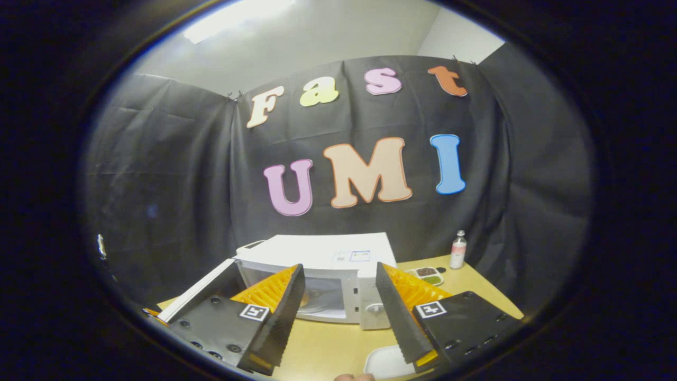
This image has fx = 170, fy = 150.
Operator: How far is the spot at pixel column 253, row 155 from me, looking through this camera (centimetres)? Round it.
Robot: 89
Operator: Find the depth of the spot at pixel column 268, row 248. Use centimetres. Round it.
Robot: 48
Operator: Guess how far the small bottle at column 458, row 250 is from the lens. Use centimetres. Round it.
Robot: 54
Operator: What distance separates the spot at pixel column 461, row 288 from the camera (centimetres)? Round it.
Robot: 40
